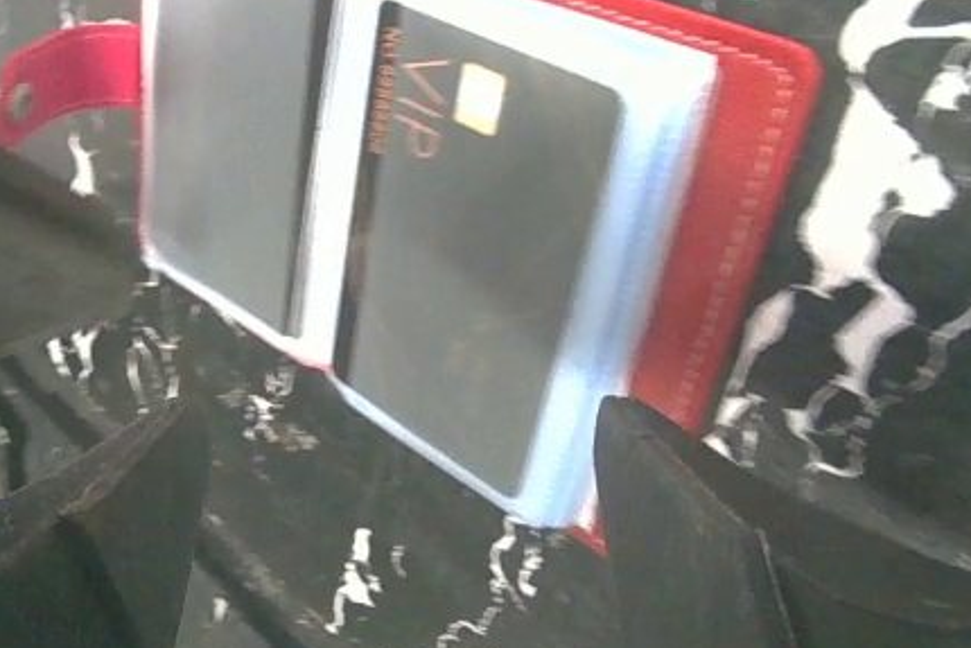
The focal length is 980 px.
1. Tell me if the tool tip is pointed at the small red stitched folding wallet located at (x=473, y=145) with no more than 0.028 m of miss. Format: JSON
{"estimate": true}
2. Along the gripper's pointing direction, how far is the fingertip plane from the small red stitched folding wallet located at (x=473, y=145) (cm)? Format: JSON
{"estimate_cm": 5}
